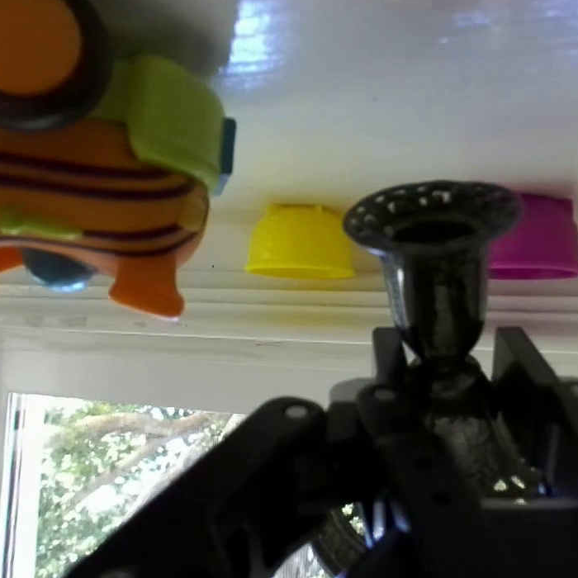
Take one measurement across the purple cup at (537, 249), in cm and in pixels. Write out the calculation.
Actual span ~ 3.9 cm
Edge pixels: (537, 196), (537, 279)
Span in the image = 279 - 196 = 83 px
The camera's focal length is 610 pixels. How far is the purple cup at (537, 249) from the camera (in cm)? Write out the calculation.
Depth = focal length * actual span / span in the image = 610 * 3.9 / 83 = 28.7 cm
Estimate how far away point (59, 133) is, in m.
0.125
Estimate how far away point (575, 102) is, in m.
0.169
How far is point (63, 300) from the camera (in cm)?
39.0
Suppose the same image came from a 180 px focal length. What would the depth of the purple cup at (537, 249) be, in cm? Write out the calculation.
Depth = focal length * actual span / span in the image = 180 * 3.9 / 83 = 8.5 cm
